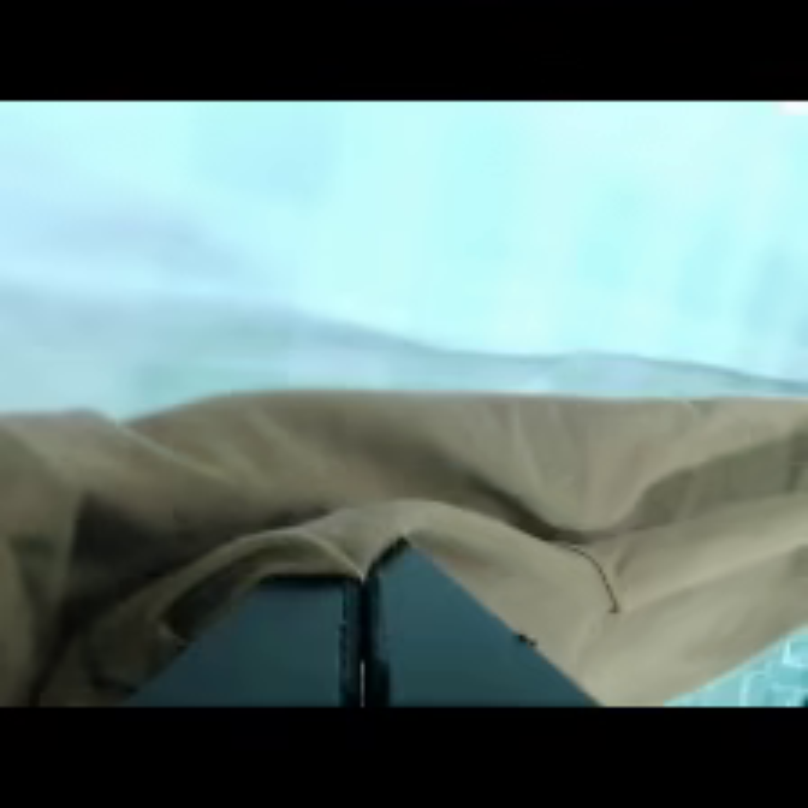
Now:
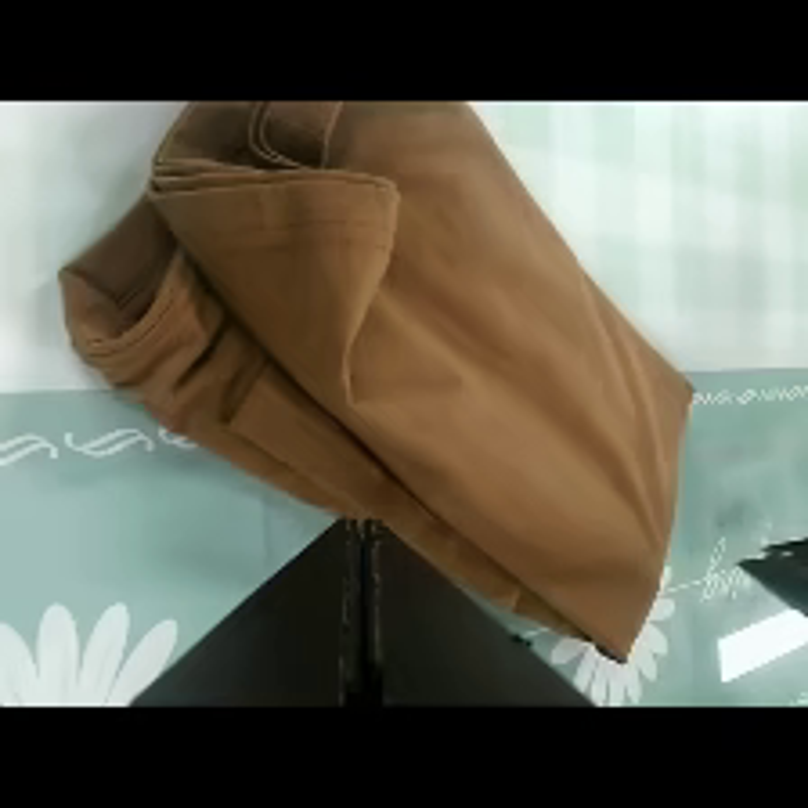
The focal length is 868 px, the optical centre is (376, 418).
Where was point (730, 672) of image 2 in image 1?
out of view
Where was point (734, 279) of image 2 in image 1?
out of view
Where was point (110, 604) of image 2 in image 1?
out of view
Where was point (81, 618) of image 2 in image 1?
out of view
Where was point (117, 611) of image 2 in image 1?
out of view
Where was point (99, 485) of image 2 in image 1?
out of view
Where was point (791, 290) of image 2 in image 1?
out of view
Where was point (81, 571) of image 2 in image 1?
out of view
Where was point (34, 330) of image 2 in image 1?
out of view
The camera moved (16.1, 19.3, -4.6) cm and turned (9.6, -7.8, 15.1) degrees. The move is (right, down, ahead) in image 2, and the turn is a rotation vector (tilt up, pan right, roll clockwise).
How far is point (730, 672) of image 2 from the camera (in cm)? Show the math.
Match in image 1: out of view, so can't triangulate
Depth by eye ~ 55.6 cm
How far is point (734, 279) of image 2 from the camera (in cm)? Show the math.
Match in image 1: out of view, so can't triangulate
Depth by eye ~ 56.6 cm
